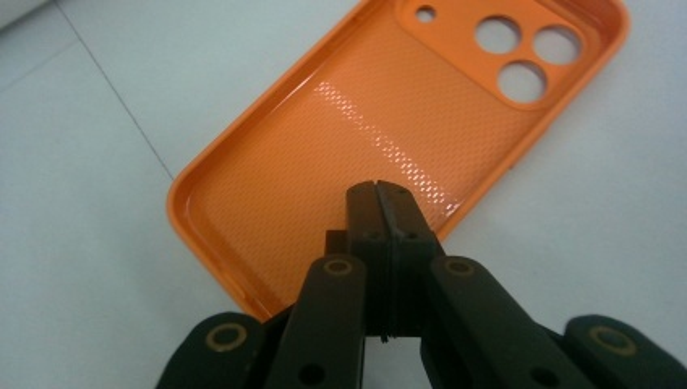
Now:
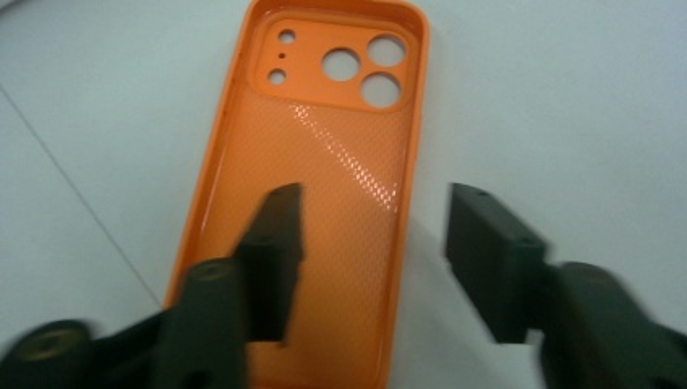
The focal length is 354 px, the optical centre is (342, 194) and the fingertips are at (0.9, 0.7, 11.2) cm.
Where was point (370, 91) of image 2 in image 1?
[509, 77]
